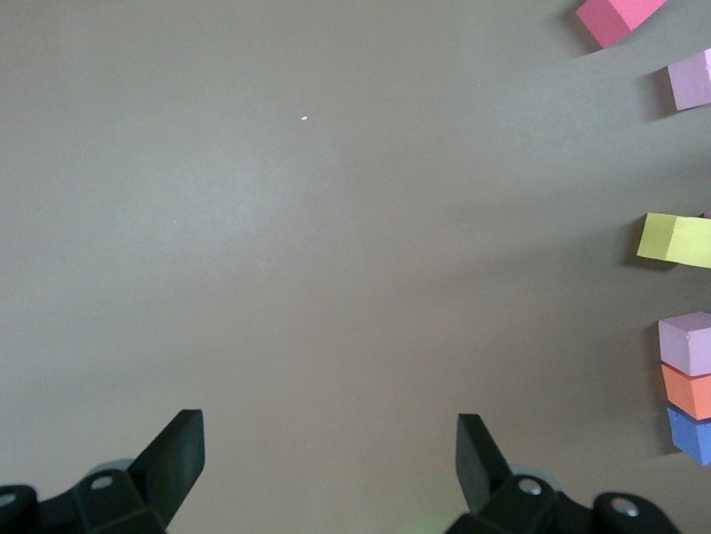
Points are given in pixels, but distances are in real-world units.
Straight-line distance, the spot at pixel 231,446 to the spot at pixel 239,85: 536 millimeters.
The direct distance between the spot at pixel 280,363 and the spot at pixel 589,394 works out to 464 millimeters.
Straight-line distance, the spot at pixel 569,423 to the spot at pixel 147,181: 713 millimeters.
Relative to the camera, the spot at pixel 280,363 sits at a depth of 646 millimeters.
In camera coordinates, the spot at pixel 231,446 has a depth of 675 millimeters.
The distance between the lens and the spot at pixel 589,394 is 637 millimeters.
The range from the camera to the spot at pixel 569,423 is 646 millimeters.
